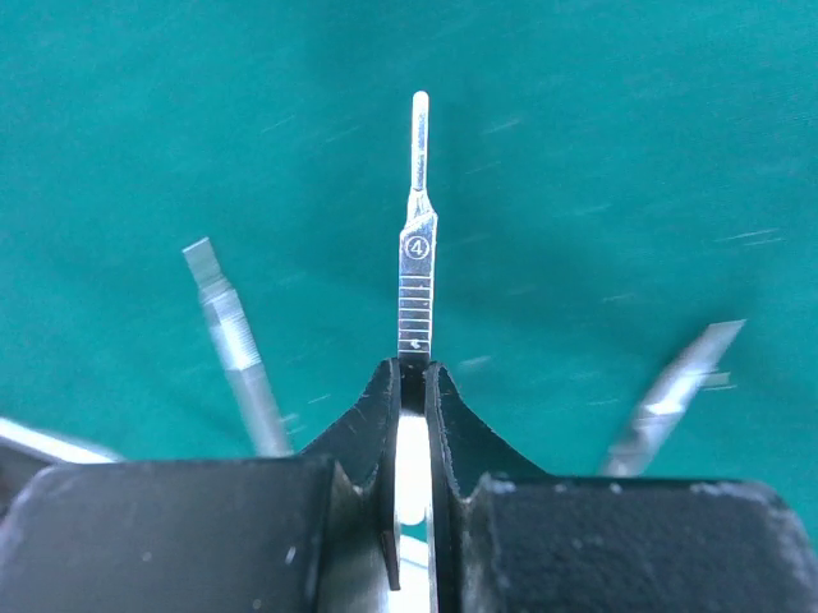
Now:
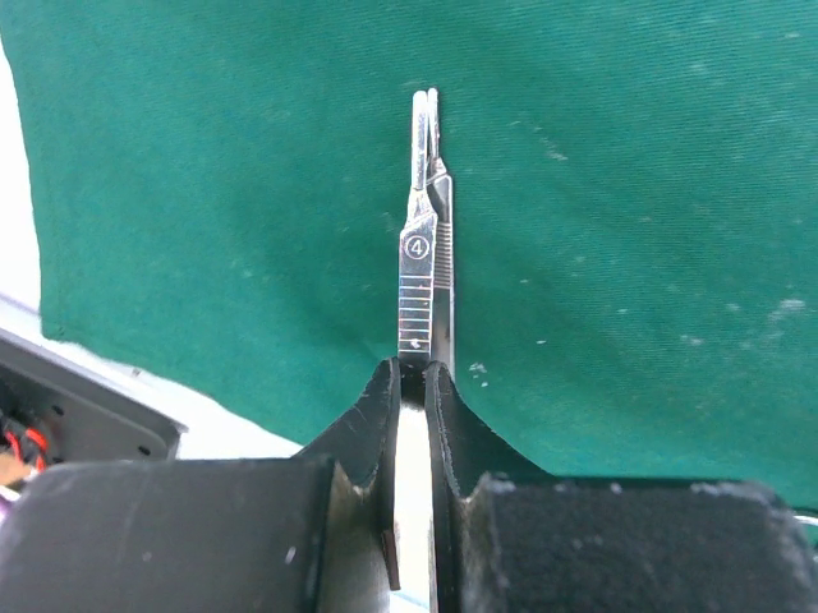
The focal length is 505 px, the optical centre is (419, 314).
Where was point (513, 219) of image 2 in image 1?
[284, 315]
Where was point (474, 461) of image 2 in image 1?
on the gripper
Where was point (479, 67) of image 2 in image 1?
[234, 224]
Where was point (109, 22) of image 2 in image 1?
out of view
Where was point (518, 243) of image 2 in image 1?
[292, 330]
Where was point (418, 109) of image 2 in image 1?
moved
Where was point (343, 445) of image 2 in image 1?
on the gripper
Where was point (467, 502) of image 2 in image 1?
on the gripper
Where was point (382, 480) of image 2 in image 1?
on the gripper
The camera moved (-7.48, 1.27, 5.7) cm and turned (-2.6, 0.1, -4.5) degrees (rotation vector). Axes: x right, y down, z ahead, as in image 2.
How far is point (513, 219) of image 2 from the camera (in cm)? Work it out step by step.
Same point in image 1: (284, 315)
Lens distortion: small
Corrected for the turn = (284, 315) rotated by (2.6, -0.1, 4.5) degrees = (284, 281)
Shift in x = 284 - 513 = -229 px
Pixels from centre = 284 - 419 = -135 px
Depth = (focal length * move right - pixels from centre * move ahead) / shift = (505 * (-7.48) - (-135) * 5.7) / (-229) = (-3777.4 - (-769.5)) / (-229) = -3007.9 / (-229) = 13.1 cm
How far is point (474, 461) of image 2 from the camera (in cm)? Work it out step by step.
Same point in image 1: it moves with the camera, so can't triangulate
Depth ≈ 7.7 cm
